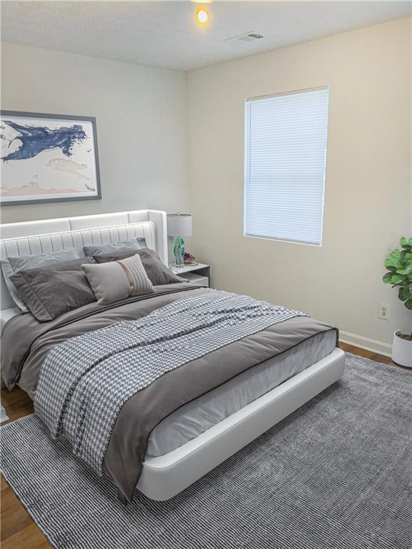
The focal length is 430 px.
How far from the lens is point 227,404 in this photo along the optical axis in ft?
7.50

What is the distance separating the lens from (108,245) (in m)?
3.79

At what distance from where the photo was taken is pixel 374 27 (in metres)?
3.23

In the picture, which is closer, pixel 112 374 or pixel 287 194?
pixel 112 374

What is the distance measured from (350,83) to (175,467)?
10.3ft

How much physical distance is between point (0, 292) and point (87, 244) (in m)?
0.87

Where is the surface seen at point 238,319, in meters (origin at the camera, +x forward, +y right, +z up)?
(2.94, 0.22, -0.31)

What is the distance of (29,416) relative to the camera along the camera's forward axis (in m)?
2.83

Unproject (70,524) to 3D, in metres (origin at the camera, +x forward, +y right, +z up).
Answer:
(1.97, -0.62, -1.15)

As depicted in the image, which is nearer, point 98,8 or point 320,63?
point 98,8

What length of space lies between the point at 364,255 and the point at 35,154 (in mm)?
2949

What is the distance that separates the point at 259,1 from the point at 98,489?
9.75 feet

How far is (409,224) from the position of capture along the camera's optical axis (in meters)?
3.33

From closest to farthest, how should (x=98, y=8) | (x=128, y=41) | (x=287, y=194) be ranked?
(x=98, y=8), (x=128, y=41), (x=287, y=194)

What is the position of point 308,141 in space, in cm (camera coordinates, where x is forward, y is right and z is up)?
(388, 93, 121)

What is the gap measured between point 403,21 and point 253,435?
3026 mm

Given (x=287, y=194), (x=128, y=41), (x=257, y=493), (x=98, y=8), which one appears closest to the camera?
(x=257, y=493)

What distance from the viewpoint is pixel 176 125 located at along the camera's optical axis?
477 centimetres

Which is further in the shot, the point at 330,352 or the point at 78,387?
the point at 330,352

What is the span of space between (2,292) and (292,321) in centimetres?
221

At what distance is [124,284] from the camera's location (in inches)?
129

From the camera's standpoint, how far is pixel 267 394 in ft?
8.25

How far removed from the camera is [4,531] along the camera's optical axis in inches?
76.6
